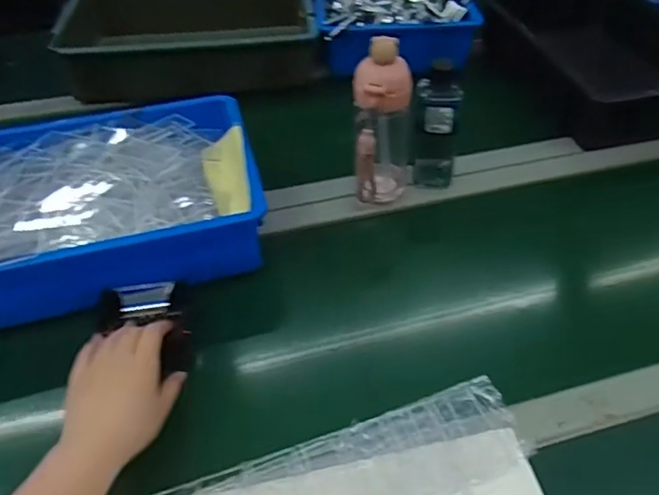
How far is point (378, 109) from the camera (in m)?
0.610
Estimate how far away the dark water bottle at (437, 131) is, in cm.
69.4
